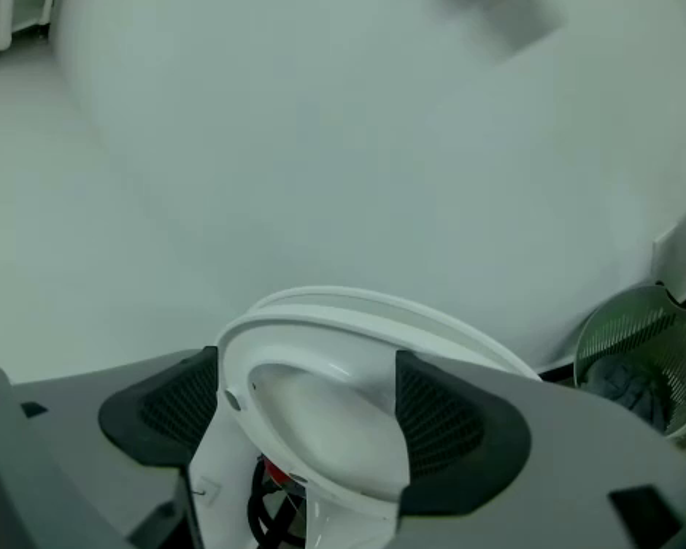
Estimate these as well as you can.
estimated depth of the spot at x=121, y=281: 50.0 cm.
estimated depth of the spot at x=359, y=199: 36.7 cm.
estimated depth of the spot at x=294, y=216: 39.9 cm.
estimated depth of the spot at x=305, y=225: 40.3 cm.
estimated depth of the spot at x=194, y=189: 40.5 cm.
estimated depth of the spot at x=295, y=173: 36.5 cm.
the spot at x=295, y=173 to the spot at x=359, y=199 dist: 12.7 cm.
